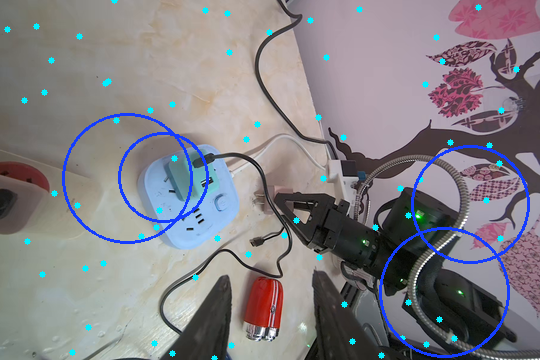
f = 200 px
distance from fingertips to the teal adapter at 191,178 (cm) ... 11.9
